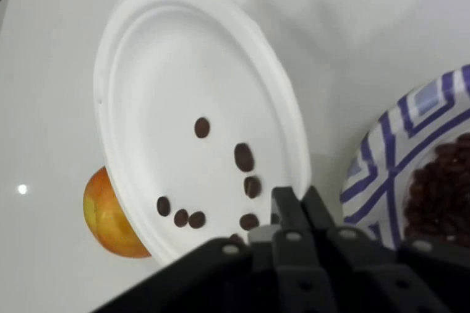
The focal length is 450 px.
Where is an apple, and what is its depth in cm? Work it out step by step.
Position in the image: (112, 219)
Edges: (88, 181), (127, 257)
Apparent span = sqrt((127 - 88)^2 + (257 - 181)^2) = 85 px
True span ≈ 6.3 cm
Depth = focal length * true span / apparent span = 450 * 6.3 / 85 = 33.4 cm
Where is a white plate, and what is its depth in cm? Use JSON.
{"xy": [187, 82], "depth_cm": 20.6}
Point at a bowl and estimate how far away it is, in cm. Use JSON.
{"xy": [425, 107], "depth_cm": 22.5}
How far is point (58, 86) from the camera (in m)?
0.444
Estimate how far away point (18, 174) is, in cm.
49.3
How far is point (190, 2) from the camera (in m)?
0.177
